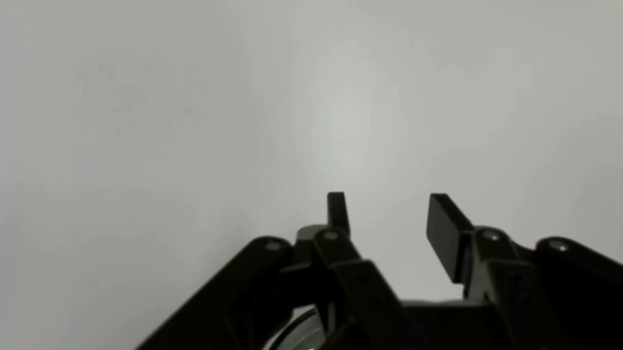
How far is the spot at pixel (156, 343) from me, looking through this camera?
approximately 83 mm
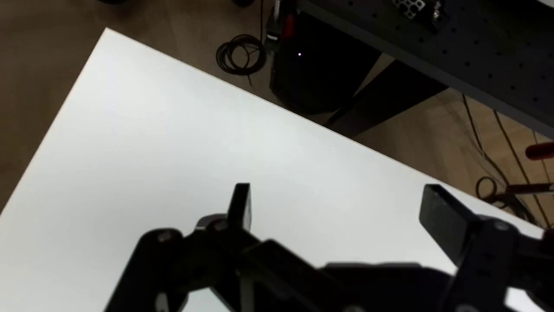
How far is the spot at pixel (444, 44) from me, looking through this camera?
approximately 365 mm
